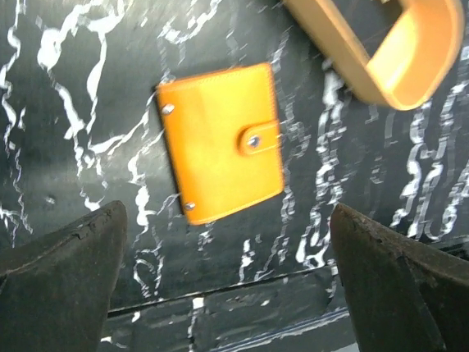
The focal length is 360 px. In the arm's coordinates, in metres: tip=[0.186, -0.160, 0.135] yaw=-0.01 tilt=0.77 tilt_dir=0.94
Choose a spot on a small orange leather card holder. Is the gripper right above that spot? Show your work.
Small orange leather card holder: pixel (220, 124)
Going straight down, the gripper lands at: (147, 150)
Gap right in the picture ≈ 0.047 m
Gap up in the picture ≈ 0.017 m
Picture right, in the arm's axes = (cos(yaw), sin(yaw)) = (cos(-0.01), sin(-0.01)) = (1.000, -0.010)
Picture up, in the arm's axes = (-sin(yaw), cos(yaw)) = (0.010, 1.000)
Move = gap right × picture right + gap up × picture up = 0.047 × (1.000, -0.010) + 0.017 × (0.010, 1.000) = (0.047, 0.017) m
New position = tip + move = (0.186, -0.160) + (0.047, 0.017) = (0.233, -0.143) m
Length of the move = √(0.047² + 0.017²) = 0.050 m
Lined up (within 0.02 m)? 0.050 ≥ 0.02, so no
